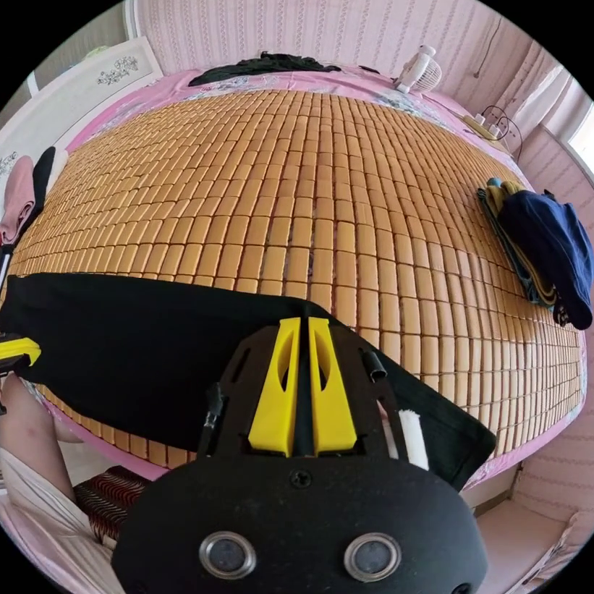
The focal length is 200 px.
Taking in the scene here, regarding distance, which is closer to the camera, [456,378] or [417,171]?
[456,378]

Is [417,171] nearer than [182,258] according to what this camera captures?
No

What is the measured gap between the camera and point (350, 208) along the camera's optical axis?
30.9 centimetres

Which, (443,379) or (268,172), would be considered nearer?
(443,379)

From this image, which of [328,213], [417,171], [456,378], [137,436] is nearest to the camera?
[137,436]

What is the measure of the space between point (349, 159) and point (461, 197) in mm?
282

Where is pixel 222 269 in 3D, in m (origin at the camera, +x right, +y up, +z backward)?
(-0.101, 0.038, -0.264)

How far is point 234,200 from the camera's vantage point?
1.026 ft

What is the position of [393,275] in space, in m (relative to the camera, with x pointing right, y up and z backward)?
(0.136, 0.033, -0.267)

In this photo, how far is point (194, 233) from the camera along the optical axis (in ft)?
0.948

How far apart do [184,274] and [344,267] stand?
8.69 inches

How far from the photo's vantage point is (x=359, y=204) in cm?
31.3

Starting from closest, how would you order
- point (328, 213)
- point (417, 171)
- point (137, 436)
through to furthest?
point (137, 436), point (328, 213), point (417, 171)

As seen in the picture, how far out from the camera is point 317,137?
398 mm

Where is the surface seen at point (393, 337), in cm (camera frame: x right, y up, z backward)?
(12.2, -4.9, -23.6)

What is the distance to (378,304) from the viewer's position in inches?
9.89

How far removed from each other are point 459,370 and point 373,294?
0.172 m

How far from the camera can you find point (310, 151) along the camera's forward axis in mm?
372

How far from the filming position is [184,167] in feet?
1.173

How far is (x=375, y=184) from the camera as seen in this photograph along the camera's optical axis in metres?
0.339

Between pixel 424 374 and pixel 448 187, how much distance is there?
44.2cm

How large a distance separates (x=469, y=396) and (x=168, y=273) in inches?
18.75

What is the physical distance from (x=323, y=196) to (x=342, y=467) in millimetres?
350
